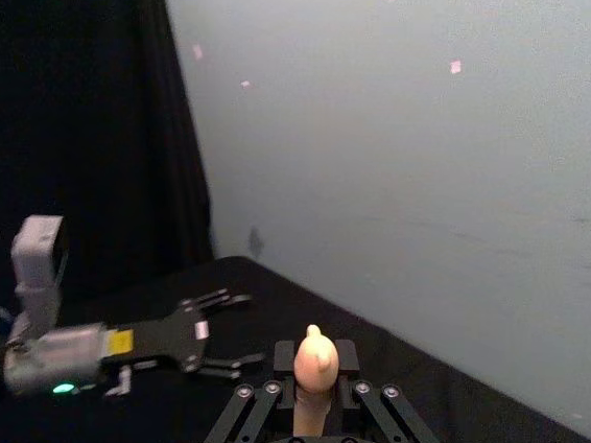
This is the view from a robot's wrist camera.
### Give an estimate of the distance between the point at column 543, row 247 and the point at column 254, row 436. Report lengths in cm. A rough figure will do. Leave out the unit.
38

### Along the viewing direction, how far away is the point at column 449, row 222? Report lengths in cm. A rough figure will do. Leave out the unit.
47

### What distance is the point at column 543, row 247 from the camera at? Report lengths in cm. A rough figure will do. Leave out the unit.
39

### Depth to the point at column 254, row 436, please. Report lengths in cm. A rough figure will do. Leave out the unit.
11

